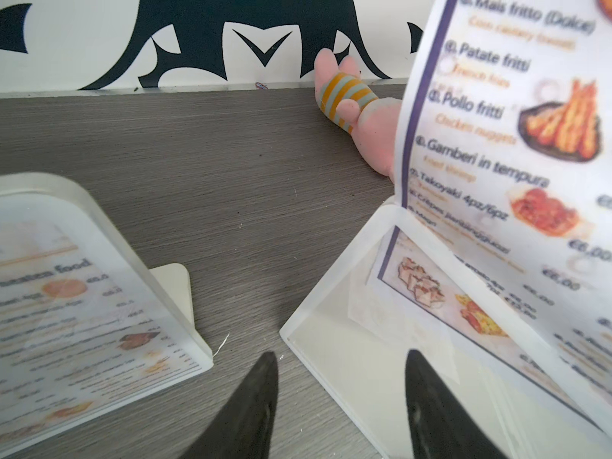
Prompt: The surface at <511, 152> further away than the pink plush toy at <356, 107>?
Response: no

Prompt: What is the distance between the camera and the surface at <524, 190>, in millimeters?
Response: 75 mm

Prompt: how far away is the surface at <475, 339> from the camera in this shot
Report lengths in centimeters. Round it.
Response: 12 cm

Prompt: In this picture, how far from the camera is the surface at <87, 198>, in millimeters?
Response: 108 mm

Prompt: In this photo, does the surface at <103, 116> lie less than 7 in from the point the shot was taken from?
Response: no

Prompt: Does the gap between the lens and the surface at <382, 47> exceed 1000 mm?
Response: no

